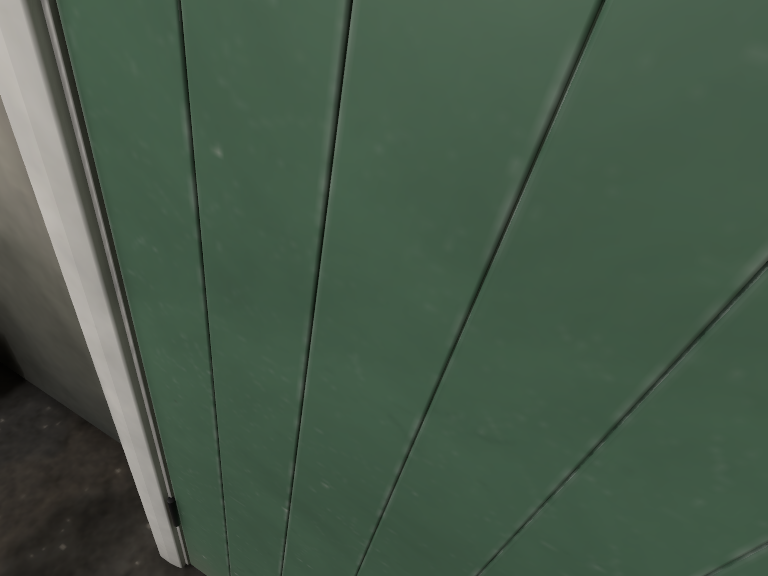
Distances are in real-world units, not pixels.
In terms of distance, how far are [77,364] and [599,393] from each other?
3.171ft

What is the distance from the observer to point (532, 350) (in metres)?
0.27

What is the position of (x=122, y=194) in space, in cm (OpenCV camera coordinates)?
(-19.4, -6.9, 37.2)

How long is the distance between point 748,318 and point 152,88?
328 millimetres

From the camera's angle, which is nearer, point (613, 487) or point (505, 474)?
point (613, 487)

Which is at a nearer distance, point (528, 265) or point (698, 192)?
point (698, 192)

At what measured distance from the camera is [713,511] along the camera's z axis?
27.6cm

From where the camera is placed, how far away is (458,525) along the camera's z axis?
41.1cm

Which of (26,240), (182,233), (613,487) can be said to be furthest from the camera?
(26,240)

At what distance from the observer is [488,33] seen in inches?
7.67

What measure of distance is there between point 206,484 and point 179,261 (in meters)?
0.39

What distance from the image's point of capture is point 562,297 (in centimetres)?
24.5

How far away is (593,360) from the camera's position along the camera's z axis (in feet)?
0.84

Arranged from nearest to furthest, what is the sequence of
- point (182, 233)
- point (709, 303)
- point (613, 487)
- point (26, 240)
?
point (709, 303)
point (613, 487)
point (182, 233)
point (26, 240)

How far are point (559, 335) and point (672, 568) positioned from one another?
188mm

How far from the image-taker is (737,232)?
0.632 ft

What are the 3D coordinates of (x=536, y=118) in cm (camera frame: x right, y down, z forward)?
(6.2, -6.9, 20.4)

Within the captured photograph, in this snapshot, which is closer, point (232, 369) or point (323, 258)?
point (323, 258)

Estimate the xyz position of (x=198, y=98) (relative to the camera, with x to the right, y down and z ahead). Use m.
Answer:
(-0.105, -0.107, 0.284)

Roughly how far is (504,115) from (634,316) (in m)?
0.11

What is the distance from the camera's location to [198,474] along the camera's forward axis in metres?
0.64

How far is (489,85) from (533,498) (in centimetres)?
27.2

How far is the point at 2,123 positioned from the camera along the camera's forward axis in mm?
596
